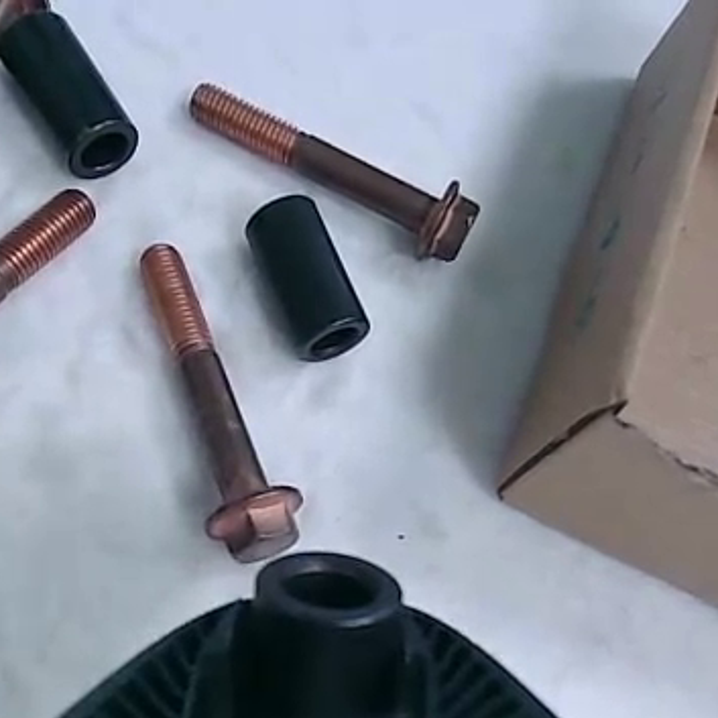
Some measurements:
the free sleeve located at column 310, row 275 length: 4 cm.
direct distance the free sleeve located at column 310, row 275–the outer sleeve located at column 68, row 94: 7 cm.
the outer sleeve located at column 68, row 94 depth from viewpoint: 20 cm.
